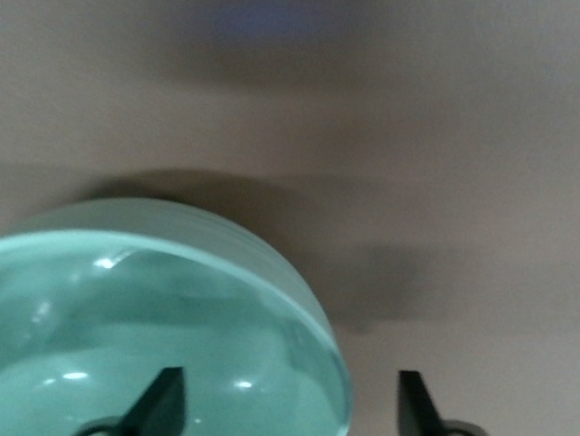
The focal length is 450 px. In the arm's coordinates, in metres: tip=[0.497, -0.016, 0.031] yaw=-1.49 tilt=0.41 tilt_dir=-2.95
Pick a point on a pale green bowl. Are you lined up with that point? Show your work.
Pale green bowl: pixel (103, 294)
Where the gripper would land: (294, 379)
Gap right in the picture ≈ -0.070 m
Gap up in the picture ≈ 0.028 m
Picture right, in the arm's axes = (cos(yaw), sin(yaw)) = (cos(-1.49), sin(-1.49)) = (0.081, -0.997)
Picture up, in the arm's axes = (-sin(yaw), cos(yaw)) = (0.997, 0.081)
Move = gap right × picture right + gap up × picture up = -0.070 × (0.081, -0.997) + 0.028 × (0.997, 0.081) = (0.022, 0.072) m
New position = tip + move = (0.497, -0.016) + (0.022, 0.072) = (0.519, 0.056) m
Length of the move = √(0.022² + 0.072²) = 0.075 m
Lined up (within 0.02 m)? 0.075 ≥ 0.02, so no
